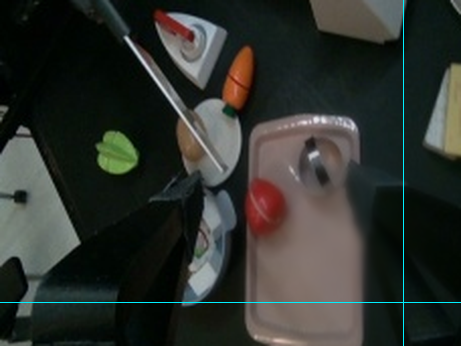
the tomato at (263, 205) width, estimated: 5.1 cm
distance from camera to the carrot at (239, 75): 44.8 cm
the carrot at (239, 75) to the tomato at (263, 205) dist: 14.4 cm
